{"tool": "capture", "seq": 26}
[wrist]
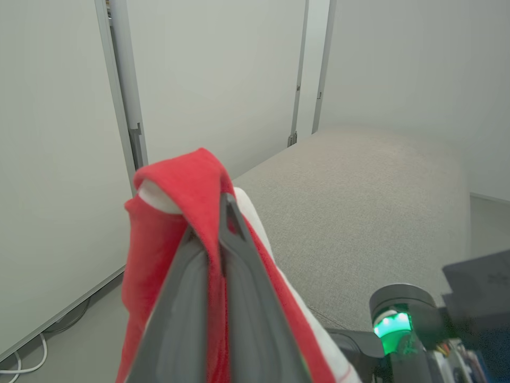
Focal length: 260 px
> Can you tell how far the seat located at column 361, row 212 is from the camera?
57.3 cm
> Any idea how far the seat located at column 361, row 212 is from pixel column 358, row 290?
20.2 cm
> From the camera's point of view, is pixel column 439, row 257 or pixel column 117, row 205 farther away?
Pixel column 117, row 205
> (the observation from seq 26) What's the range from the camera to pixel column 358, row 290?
41.4 cm
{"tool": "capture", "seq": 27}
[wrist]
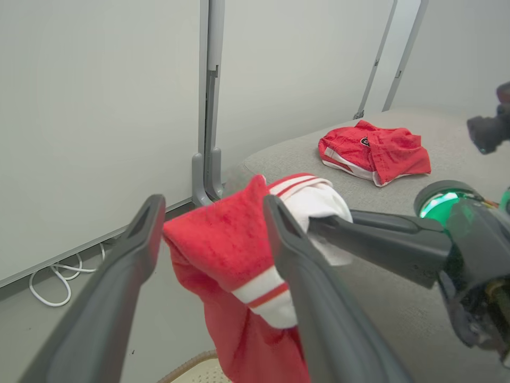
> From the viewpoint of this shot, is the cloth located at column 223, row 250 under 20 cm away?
Yes
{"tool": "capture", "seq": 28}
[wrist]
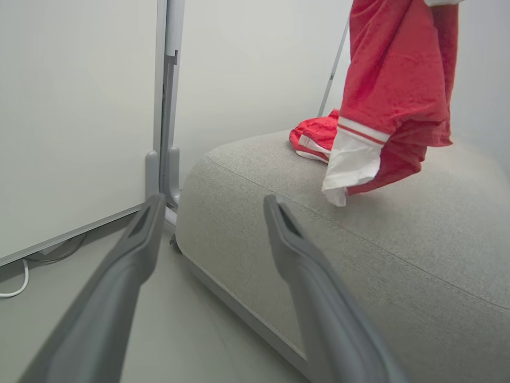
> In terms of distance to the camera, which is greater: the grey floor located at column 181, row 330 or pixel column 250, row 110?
Pixel column 250, row 110
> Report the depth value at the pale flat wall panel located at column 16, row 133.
41.1 cm
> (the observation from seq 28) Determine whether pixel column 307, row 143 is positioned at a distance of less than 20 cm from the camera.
No
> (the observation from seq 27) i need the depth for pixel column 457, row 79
126.4 cm
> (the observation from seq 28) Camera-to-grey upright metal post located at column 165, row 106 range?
67.0 cm
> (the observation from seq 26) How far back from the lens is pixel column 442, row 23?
111.1 cm
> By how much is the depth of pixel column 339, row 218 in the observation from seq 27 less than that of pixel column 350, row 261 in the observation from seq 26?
31.3 cm
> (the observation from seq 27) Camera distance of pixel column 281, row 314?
12.9 cm
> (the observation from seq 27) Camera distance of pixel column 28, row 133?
45.1 cm
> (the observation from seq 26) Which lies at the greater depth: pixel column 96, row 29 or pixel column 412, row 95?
Pixel column 412, row 95
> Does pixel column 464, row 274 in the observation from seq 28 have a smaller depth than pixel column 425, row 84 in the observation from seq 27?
Yes
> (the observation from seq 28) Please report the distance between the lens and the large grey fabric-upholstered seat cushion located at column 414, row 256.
32.4 cm
